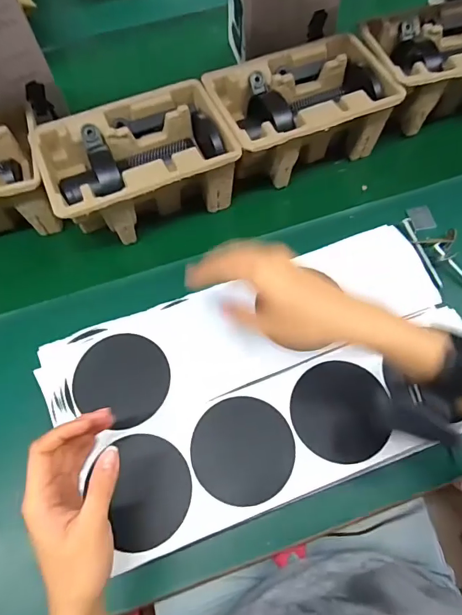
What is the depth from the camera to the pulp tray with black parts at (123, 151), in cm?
54.0
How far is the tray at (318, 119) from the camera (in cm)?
57.1
